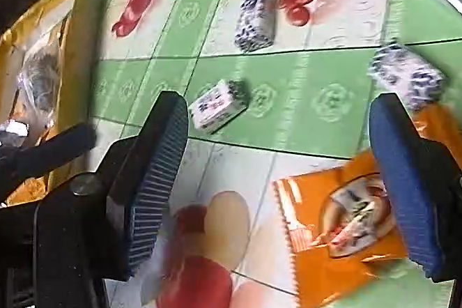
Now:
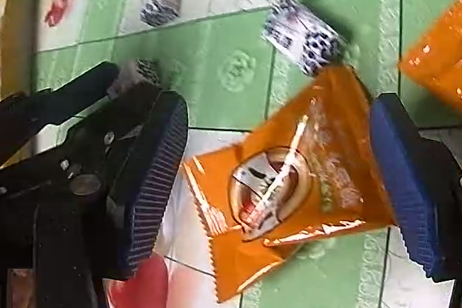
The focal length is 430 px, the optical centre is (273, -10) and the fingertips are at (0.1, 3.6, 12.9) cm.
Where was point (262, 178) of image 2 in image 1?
[356, 201]
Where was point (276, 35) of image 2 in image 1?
[383, 73]
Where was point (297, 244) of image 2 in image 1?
[381, 264]
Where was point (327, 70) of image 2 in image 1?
[429, 108]
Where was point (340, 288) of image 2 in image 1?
[419, 306]
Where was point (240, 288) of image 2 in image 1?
[322, 303]
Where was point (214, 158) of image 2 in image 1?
[313, 180]
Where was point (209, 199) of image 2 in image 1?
[299, 217]
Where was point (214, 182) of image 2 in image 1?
[309, 202]
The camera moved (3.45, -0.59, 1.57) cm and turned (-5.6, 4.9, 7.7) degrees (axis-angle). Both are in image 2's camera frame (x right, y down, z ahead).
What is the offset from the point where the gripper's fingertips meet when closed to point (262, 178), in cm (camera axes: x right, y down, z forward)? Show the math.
Same point in image 1: (356, 201)
Lens distortion: too large to triangulate
Depth by eye ≈ 14.4 cm
Right of the camera ≈ -0.4 cm
Down from the camera ≈ 6.7 cm
From the fingertips = (right, down, depth) - fingertips = (-0.4, 6.7, 14.4) - (0.1, 3.6, 12.9) = (-0.5, 3.1, 1.5) cm
Would the fingertips close on that exact spot? no
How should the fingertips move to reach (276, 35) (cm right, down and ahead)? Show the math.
Same point in image 1: (383, 73)
Lens distortion: small
Without the rotation = (383, 73) rotated by (5.6, -4.9, -7.7) degrees = (351, 17)
Disparity in x = 351 - 276 = 75 px
Pixels from centre = 351 - 273 = 78 px
Depth = (focal length · move right - pixels from centre · move ahead) / disparity = (430 · 3.45 - 78 · 1.57) / 75 = (1483.5 - 122.46) / 75 = 1361.04 / 75 = 18.1 cm
Right of the camera = (x - centre x) · depth / focal length = (276 - 273) · 18.1 / 430 = 0.1 cm
Down from the camera = (y - centre y) · depth / focal length = (35 - (-10)) · 18.1 / 430 = 1.9 cm
From the fingertips = (right, down, depth) - fingertips = (0.1, 1.9, 18.1) - (0.1, 3.6, 12.9) = (0.0, -1.7, 5.2) cm
Would the fingertips close on that exact spot? no
